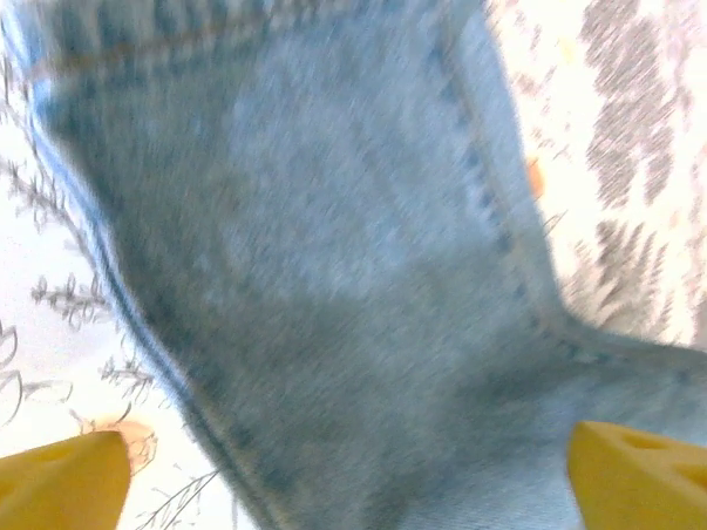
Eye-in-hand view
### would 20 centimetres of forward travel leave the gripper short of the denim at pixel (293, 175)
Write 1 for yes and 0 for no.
0

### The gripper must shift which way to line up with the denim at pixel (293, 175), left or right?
Left.

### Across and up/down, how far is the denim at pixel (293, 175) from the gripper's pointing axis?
Left: 1.6 centimetres and up: 3.8 centimetres.

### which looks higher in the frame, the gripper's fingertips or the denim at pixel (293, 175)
The denim at pixel (293, 175).

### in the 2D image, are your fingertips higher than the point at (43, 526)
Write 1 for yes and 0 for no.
1.

